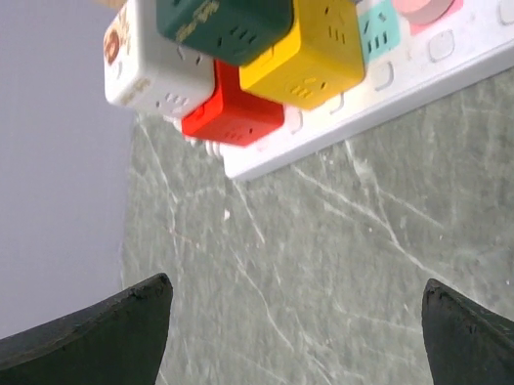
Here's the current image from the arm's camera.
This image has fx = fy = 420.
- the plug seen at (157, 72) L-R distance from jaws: Left: 10 centimeters.
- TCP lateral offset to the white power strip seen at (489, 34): Right: 10 centimeters.
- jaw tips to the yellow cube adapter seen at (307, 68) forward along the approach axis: 16 centimeters.
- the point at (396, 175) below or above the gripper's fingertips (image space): Above.
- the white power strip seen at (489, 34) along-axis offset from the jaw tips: 14 centimeters.
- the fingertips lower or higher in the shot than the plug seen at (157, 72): Lower.
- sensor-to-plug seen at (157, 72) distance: 27 centimeters.
